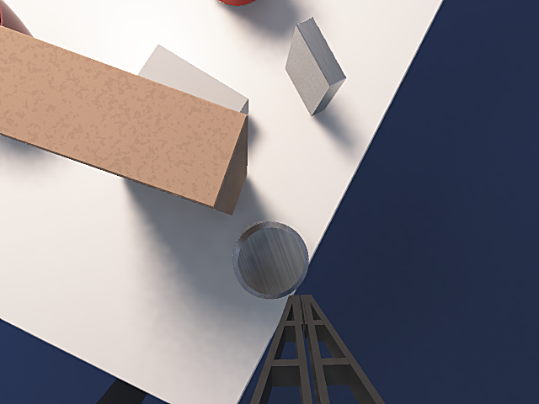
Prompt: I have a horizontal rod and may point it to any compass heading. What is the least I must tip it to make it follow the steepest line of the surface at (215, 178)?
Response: ~0°

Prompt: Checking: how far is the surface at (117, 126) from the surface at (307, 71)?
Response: ~210 mm

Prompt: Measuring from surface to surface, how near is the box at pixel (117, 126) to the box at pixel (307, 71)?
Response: ~98 mm

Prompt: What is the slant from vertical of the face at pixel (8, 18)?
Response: ~3°

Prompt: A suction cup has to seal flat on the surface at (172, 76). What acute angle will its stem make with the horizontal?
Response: ~90°

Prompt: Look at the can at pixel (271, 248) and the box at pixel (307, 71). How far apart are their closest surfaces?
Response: ~130 mm

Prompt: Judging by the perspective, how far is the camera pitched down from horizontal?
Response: ~85°

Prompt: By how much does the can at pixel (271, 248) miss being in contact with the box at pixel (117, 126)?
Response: ~20 mm

